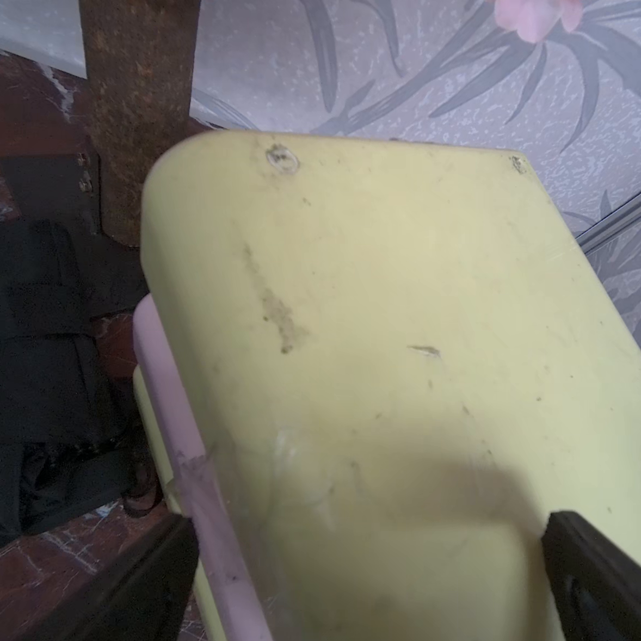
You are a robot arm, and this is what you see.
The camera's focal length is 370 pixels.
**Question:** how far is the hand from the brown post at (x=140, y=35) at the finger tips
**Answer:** approximately 22.3 cm

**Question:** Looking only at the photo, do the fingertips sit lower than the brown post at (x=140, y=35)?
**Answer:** yes

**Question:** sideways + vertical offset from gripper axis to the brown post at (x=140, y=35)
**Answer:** left: 10.8 cm, up: 12.5 cm

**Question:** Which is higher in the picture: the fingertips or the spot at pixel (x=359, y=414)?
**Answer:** the spot at pixel (x=359, y=414)

